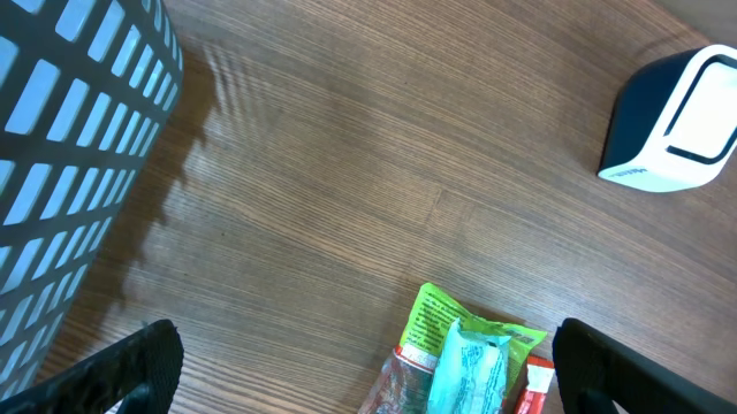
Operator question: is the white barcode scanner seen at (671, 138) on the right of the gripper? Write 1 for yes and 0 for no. 1
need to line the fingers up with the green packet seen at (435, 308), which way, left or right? right
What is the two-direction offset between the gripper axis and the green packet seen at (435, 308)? right 0.059 m, then down 0.157 m
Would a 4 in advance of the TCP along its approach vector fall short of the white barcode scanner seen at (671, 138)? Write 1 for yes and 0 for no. 1
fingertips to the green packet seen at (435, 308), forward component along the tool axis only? 0.191 m
